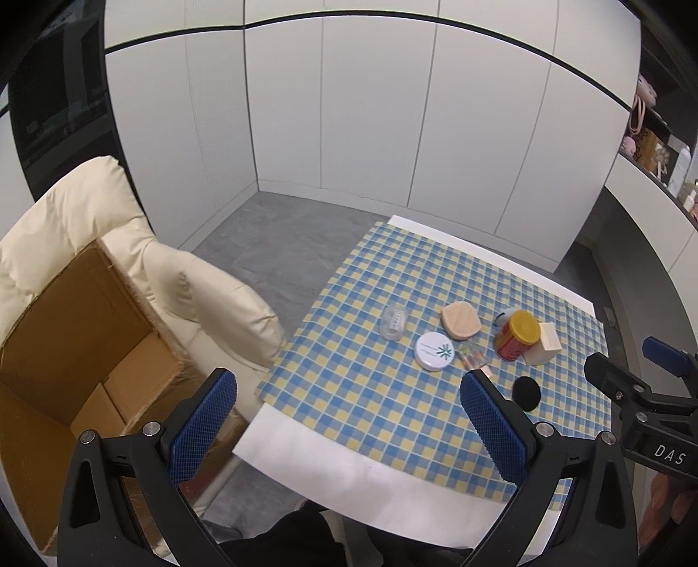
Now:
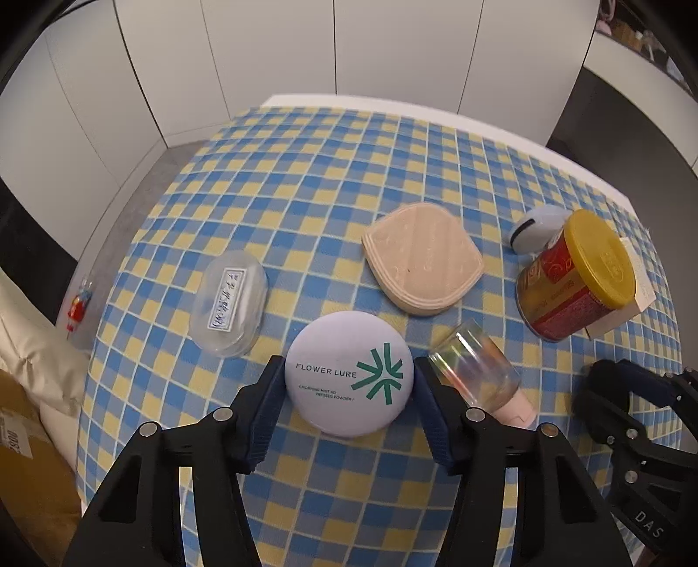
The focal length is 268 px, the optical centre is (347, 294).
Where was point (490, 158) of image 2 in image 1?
[499, 280]
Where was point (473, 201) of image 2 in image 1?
[484, 303]
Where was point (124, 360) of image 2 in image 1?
[334, 334]
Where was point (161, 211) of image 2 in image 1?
[345, 272]
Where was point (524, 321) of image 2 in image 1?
[494, 350]
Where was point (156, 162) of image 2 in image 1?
[248, 199]
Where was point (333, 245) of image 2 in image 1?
[429, 311]
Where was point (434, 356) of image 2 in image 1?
[460, 352]
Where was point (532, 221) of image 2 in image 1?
[503, 313]
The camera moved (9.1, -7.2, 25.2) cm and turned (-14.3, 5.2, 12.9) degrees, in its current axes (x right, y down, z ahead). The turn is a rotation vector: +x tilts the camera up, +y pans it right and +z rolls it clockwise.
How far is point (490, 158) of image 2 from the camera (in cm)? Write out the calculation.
In image 1: (499, 280)
Lens distortion: too large to triangulate
Estimated depth ≈ 20.3 cm
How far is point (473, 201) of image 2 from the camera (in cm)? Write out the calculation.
In image 1: (484, 303)
Lens distortion: too large to triangulate
Estimated depth ≈ 17.5 cm
